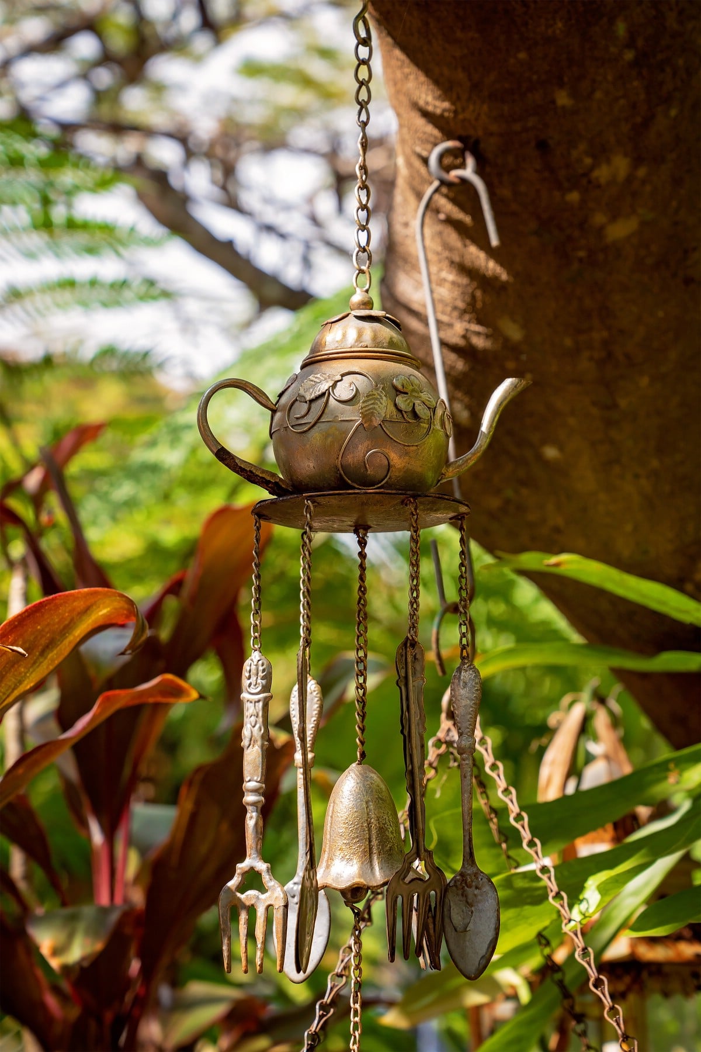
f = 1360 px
- What depth would a depth sensor at the camera report for the metal saucer plate? Answer in a sentence.
- The depth at the metal saucer plate is 25.4 in.
- The fork @ column 253, row 827 vs the hanging chain @ column 361, row 643: is the first one farther from the camera?
- no
- nearer the camera? pixel column 467, row 96 or the spoon @ column 469, row 878
Answer in a sentence.
- From the camera's viewpoint, the closer of pixel column 467, row 96 and the spoon @ column 469, row 878 is the spoon @ column 469, row 878.
- Tell which is farther away: the tarnished silver utensil @ column 418, row 857 or pixel column 575, row 808. Answer in a sentence.
- Checking the tarnished silver utensil @ column 418, row 857 against pixel column 575, row 808, the farther from the camera turns out to be pixel column 575, row 808.
- which one is more distant pixel column 484, row 164 or the metal teapot
Answer in a sentence.
- Of pixel column 484, row 164 and the metal teapot, the one farther from the camera is pixel column 484, row 164.
